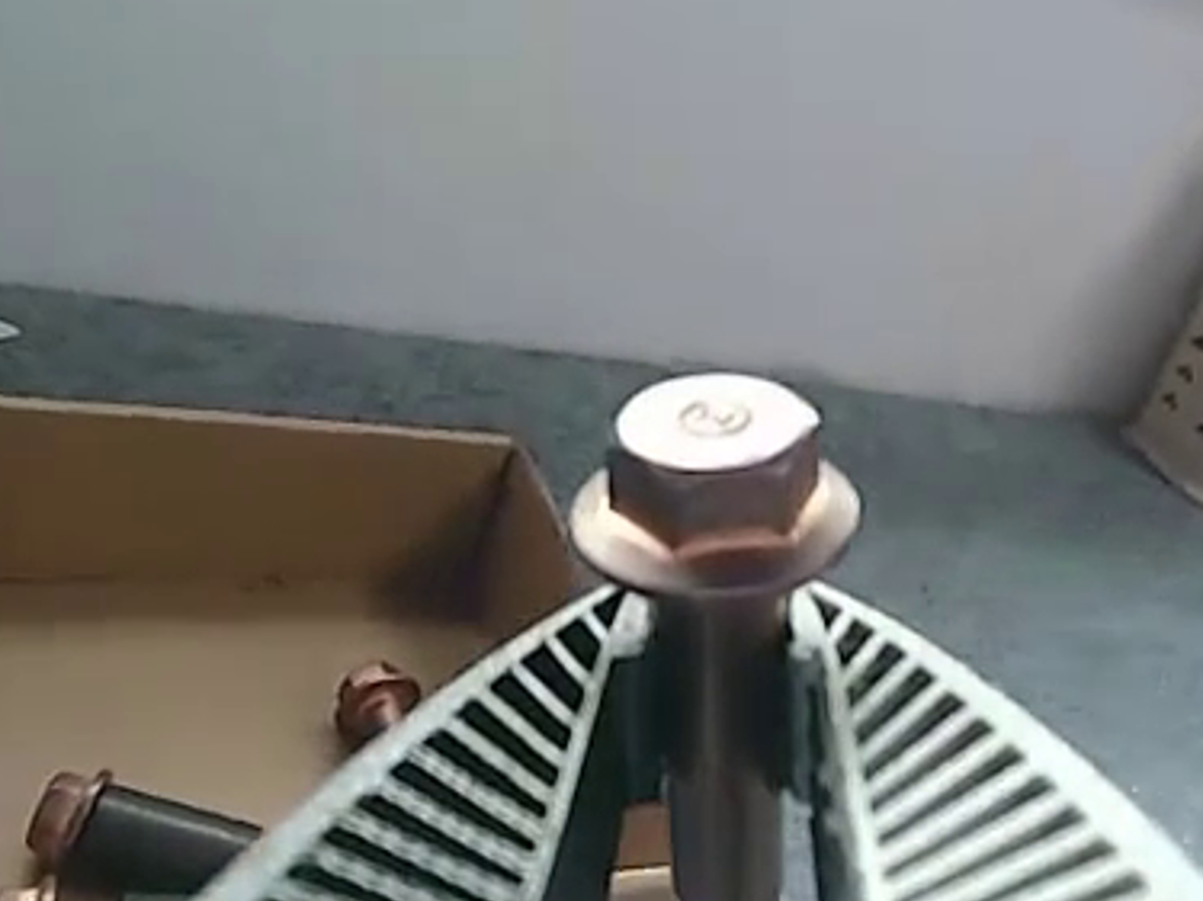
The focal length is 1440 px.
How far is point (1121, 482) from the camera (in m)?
0.66
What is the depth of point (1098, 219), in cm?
63.5
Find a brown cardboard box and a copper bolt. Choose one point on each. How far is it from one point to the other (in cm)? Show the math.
Brown cardboard box: pixel (142, 591), depth ≈ 36.1 cm
Copper bolt: pixel (376, 694), depth ≈ 33.7 cm
Gap across the image ≈ 6.8 cm
Depth gap = 36.1 - 33.7 = 2.4 cm
Distance = sqrt(gap across the image^2 + depth gap^2) = sqrt(6.8^2 + 2.4^2) = 7.2 cm
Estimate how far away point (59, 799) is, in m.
0.28
